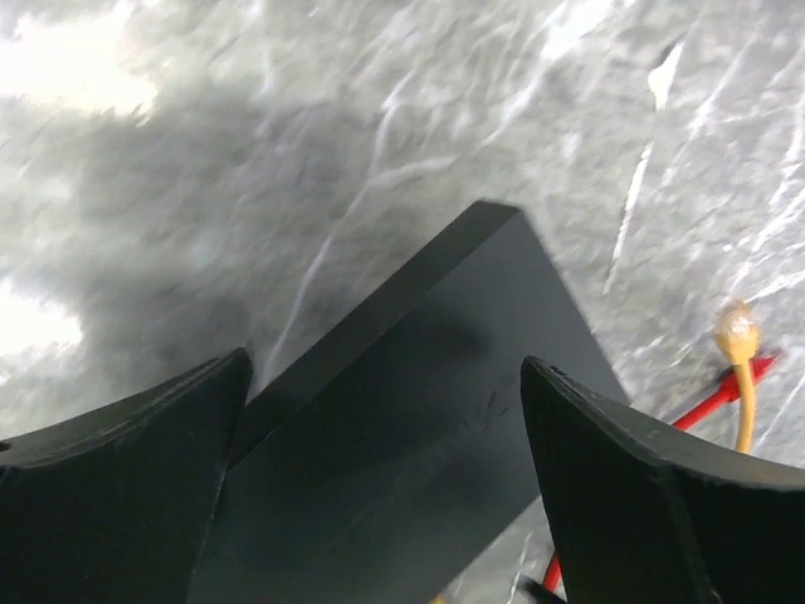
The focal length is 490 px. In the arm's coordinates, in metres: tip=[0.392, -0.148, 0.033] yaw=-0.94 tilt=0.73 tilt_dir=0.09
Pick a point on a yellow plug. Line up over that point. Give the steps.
Yellow plug: pixel (736, 330)
Where the gripper would land: (381, 363)
Gap right in the image: about 0.197 m
Gap up in the image: about -0.018 m, ignoring height (the point only appears above the landing spot because of the viewpoint)
Image right, in the arm's axes = (cos(yaw), sin(yaw)) = (cos(-0.94), sin(-0.94)) = (0.590, -0.808)
Image up, in the arm's axes = (-sin(yaw), cos(yaw)) = (0.808, 0.590)
Move = gap right * image right + gap up * image up = 0.197 * (0.590, -0.808) + (-0.018) * (0.808, 0.590) = (0.102, -0.170) m
Goal = tip + move = (0.392, -0.148) + (0.102, -0.170) = (0.494, -0.318) m
Distance to move = sqrt(0.102^2 + (-0.170)^2) = 0.198 m
Already lined up (within 0.02 m)? 0.198 >= 0.02, so no
